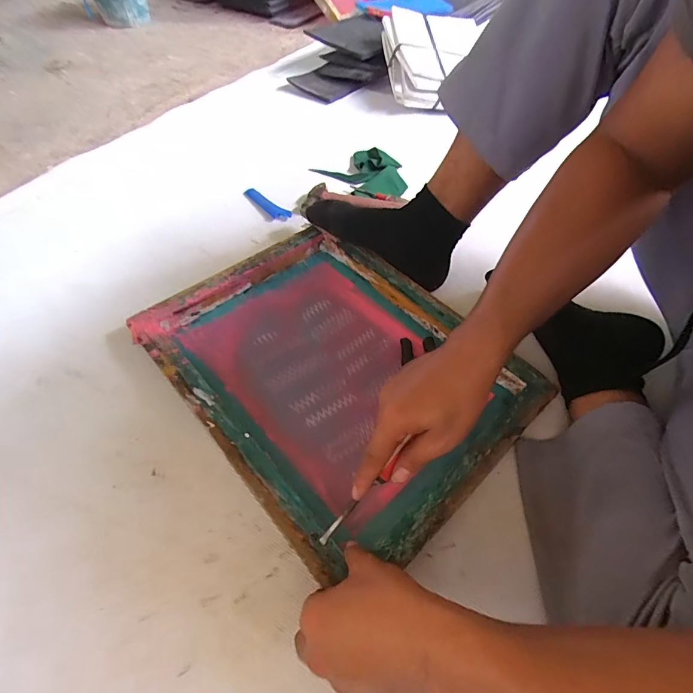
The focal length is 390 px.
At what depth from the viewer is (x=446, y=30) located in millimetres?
974

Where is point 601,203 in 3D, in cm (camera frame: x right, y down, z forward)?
(20.6, -11.5, 31.8)

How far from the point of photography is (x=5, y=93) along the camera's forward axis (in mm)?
1008

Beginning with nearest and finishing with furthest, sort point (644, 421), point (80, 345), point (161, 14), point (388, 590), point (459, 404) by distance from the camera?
1. point (388, 590)
2. point (459, 404)
3. point (644, 421)
4. point (80, 345)
5. point (161, 14)

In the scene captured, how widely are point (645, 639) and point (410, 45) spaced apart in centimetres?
110.8

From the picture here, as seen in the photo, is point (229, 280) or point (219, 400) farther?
point (229, 280)

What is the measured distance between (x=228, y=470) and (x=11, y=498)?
0.740 ft

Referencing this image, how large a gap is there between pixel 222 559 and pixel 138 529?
9.7 cm

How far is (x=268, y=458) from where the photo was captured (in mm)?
427

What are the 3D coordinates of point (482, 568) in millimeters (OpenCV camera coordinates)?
(139, 227, 402)

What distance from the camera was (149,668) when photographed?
1.113 feet

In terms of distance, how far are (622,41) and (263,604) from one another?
627 millimetres

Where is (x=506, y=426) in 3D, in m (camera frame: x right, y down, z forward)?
(0.183, 0.092, 0.450)

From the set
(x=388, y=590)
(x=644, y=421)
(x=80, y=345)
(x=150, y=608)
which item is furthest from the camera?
(x=80, y=345)

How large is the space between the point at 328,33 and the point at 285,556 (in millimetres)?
1116

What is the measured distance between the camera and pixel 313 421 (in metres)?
0.490

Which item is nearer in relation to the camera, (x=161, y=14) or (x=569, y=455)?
(x=569, y=455)

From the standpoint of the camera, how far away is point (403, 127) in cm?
99.2

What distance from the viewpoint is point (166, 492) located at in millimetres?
435

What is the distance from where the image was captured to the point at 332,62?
994 millimetres

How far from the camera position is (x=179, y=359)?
1.610ft

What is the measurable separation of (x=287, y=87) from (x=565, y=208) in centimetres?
94.2

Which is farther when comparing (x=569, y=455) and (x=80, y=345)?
(x=80, y=345)
